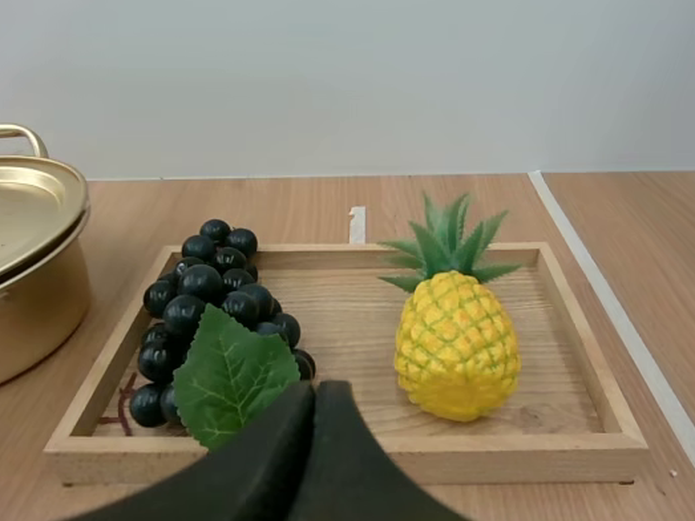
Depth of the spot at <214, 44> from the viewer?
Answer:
approx. 42.7 cm
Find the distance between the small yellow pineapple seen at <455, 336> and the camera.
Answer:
approx. 21.8 cm
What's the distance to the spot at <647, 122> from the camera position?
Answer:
approx. 44.7 cm
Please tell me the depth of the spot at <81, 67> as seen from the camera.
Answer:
approx. 44.2 cm
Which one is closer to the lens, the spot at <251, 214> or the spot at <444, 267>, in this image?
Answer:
the spot at <444, 267>
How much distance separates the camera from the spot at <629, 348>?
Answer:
approx. 29.2 cm
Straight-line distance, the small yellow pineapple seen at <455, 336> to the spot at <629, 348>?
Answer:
approx. 14.2 cm
